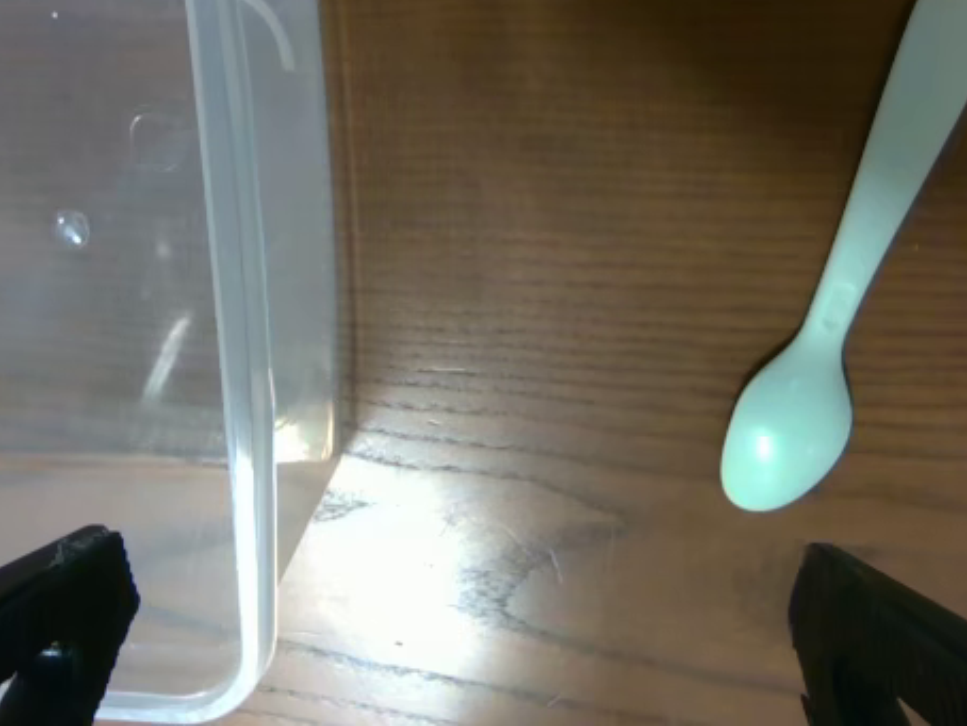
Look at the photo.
what in-plane offset gets the end effector aligned with the container seen at 58,239 in the wrist cam view
Measure in mm. Positive means left and down.
=> (128, -9)
Along the tool's pointing axis, how far past the tip is the container seen at 58,239, in mm?
=> 142
